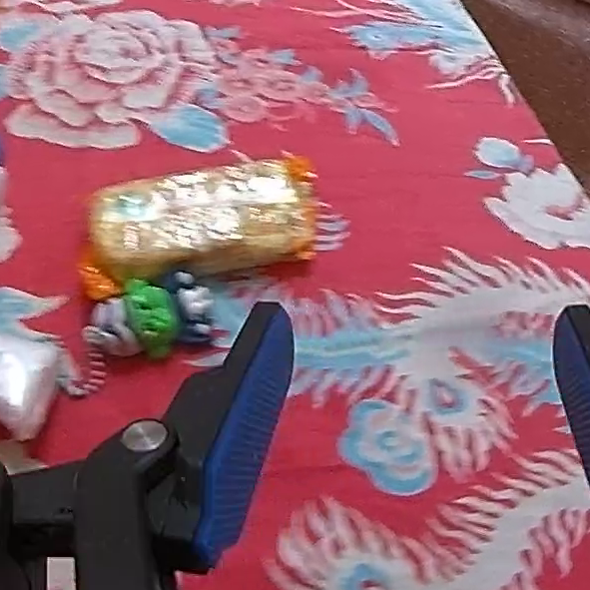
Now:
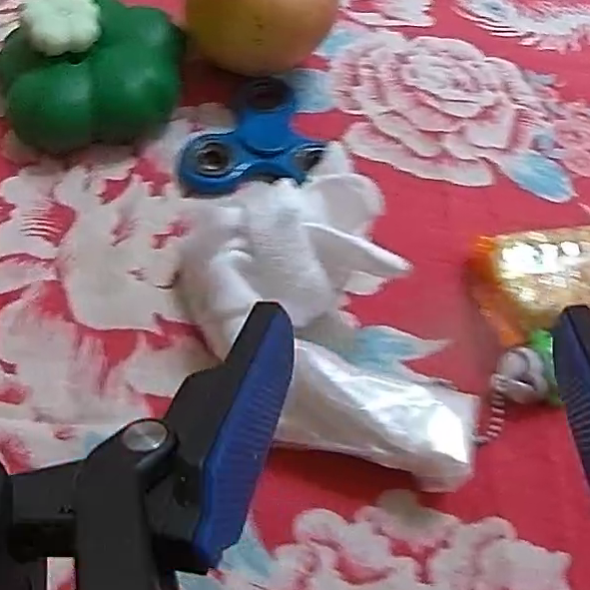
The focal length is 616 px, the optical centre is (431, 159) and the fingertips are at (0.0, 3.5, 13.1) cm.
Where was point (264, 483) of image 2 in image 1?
out of view
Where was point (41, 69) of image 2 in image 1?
out of view
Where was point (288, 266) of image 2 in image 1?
out of view
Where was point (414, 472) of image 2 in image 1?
out of view
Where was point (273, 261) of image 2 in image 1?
out of view
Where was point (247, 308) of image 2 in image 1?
out of view
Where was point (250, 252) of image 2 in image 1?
out of view
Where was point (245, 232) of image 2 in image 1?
out of view
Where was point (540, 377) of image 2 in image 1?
[123, 327]
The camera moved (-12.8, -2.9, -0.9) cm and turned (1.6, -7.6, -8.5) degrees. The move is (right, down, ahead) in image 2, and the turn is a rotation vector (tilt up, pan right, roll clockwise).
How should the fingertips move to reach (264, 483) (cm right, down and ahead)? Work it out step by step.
Same point in image 1: out of view, so can't triangulate
Depth ≈ 17.4 cm
Right of the camera ≈ -5.4 cm
Down from the camera ≈ 10.5 cm
From the fingertips = (right, down, depth) - fingertips = (-5.4, 10.5, 17.4) - (0.0, 3.5, 13.1) = (-5.4, 7.0, 4.3) cm
Between the fingers? no
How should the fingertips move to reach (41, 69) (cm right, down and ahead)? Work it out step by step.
Same point in image 1: out of view, so can't triangulate
Depth ≈ 22.1 cm
Right of the camera ≈ -16.5 cm
Down from the camera ≈ -3.8 cm
From the fingertips = (right, down, depth) - fingertips = (-16.5, -3.8, 22.1) - (0.0, 3.5, 13.1) = (-16.5, -7.3, 9.0) cm
Between the fingers? no
